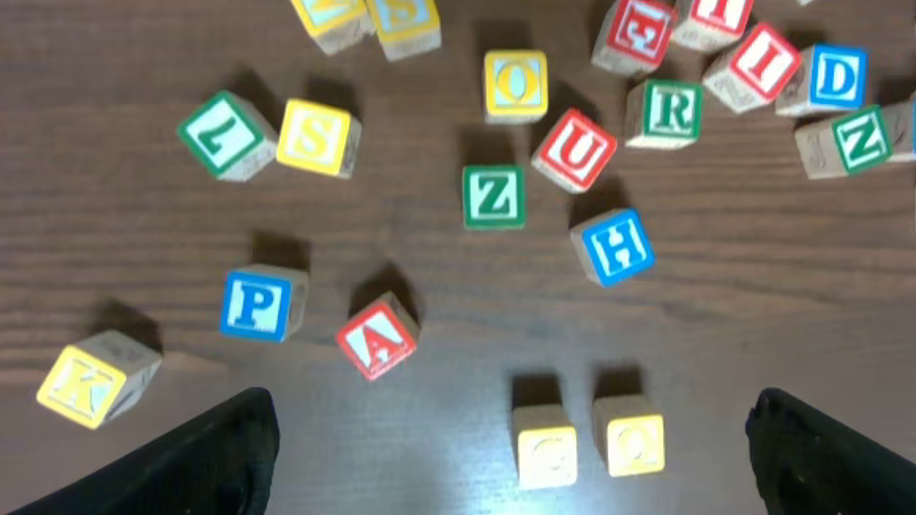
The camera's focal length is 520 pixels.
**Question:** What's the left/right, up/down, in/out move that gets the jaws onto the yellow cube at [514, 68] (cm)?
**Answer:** right: 0.3, up: 3.6, forward: 18.6

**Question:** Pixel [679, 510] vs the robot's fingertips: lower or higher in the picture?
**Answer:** lower

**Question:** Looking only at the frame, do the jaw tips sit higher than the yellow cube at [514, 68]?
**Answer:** no

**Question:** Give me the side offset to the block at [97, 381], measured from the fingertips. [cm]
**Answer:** left: 19.1

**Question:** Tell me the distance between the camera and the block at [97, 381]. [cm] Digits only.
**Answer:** 23.6

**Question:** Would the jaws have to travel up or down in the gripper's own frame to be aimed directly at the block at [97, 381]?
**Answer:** down

